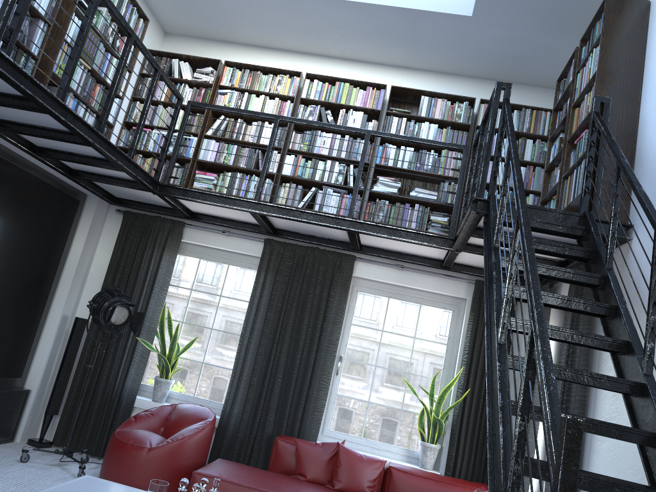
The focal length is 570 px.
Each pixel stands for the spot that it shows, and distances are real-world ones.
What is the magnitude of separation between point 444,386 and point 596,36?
3270 millimetres

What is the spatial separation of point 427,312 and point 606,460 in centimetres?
254

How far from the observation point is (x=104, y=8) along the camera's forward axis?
488 centimetres

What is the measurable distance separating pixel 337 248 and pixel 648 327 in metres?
3.59

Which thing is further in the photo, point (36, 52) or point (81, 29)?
point (36, 52)

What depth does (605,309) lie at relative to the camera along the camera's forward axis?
2.67 m

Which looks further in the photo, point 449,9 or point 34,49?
point 449,9

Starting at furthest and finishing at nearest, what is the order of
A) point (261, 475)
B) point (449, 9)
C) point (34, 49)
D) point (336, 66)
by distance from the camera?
point (336, 66) → point (449, 9) → point (261, 475) → point (34, 49)

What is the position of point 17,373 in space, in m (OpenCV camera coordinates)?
(-2.88, 1.40, 5.26)

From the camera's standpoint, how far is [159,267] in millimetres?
5765

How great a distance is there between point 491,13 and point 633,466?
371 centimetres

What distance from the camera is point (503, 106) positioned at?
3.72 metres

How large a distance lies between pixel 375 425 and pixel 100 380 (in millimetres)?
2704

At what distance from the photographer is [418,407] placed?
538 centimetres

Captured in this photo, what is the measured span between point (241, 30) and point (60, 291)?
3.29m

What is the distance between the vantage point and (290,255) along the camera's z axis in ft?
18.5

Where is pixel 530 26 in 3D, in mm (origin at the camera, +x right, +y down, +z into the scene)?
(1783, -1734, 5006)

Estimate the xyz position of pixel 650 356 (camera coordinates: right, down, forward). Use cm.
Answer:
(126, 52, 222)

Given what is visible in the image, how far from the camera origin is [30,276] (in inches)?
204

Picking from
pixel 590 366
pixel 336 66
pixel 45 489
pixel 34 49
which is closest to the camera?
pixel 45 489

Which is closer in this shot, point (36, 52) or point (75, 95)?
point (36, 52)

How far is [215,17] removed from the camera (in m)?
5.99

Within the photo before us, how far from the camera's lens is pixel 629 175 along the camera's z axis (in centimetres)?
278
